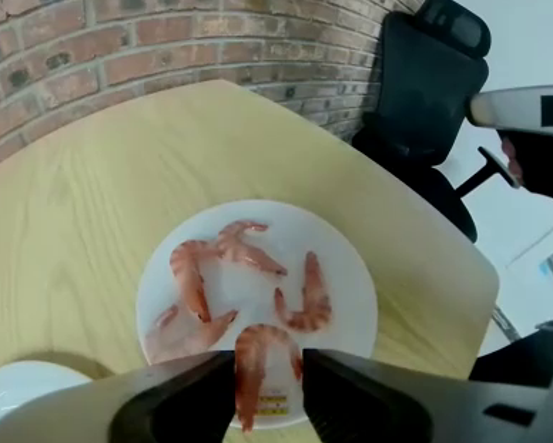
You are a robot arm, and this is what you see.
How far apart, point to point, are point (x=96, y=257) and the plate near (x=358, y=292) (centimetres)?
19.9cm
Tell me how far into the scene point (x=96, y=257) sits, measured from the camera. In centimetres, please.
13.7cm
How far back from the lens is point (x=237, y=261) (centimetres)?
14.3cm
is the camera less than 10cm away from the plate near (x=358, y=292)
nope
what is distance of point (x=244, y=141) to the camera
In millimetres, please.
261mm
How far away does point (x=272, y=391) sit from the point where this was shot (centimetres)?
9.4cm
